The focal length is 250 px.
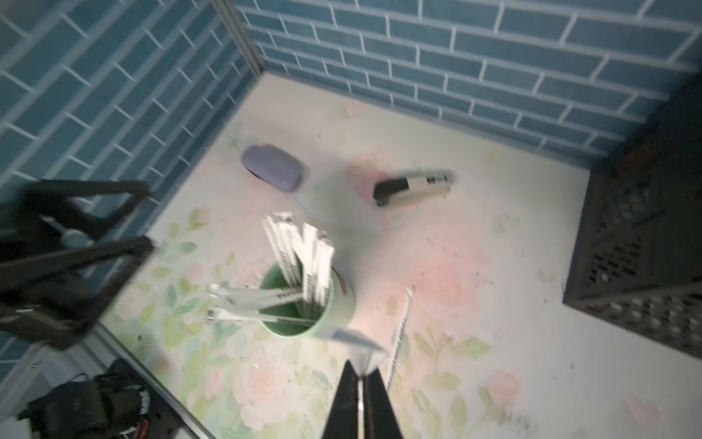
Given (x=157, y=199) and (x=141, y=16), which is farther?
(x=157, y=199)

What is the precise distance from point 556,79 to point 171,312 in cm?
80.7

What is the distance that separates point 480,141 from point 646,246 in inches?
12.57

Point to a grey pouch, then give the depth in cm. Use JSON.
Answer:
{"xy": [271, 167], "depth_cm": 55.6}

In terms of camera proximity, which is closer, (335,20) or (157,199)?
(335,20)

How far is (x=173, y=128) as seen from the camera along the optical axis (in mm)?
614

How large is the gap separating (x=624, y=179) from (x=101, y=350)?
3.264 feet

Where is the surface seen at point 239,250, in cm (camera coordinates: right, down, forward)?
(-24.9, 4.7, 53.5)

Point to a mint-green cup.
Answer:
[343, 303]

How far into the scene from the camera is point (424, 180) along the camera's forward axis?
476 mm

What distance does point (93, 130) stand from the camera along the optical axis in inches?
19.28

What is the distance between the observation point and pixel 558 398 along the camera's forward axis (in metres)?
0.368

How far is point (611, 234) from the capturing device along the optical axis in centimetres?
36.2

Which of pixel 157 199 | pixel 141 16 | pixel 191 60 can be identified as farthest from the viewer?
pixel 157 199

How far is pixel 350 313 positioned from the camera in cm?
43.4

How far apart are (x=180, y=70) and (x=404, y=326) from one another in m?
0.730

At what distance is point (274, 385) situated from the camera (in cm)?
43.4

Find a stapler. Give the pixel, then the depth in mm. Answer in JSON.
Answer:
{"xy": [410, 188], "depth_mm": 470}

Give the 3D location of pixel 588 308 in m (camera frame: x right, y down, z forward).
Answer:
(0.357, 0.114, 0.376)

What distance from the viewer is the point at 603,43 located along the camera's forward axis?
12.82 inches
